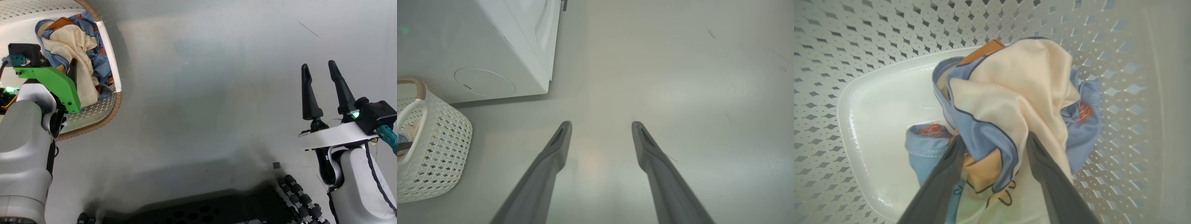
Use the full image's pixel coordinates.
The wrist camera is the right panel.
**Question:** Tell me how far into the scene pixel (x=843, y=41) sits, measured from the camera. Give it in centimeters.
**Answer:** 11.8 centimeters

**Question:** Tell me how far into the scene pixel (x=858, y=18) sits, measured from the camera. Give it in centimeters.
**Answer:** 11.2 centimeters

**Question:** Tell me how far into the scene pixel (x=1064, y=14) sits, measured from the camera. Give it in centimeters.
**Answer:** 16.0 centimeters

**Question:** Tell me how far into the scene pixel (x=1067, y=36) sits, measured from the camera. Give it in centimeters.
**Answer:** 17.0 centimeters

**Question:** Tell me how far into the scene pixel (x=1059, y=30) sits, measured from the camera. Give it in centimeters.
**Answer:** 16.7 centimeters

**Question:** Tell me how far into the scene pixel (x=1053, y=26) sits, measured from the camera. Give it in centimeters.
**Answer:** 16.4 centimeters

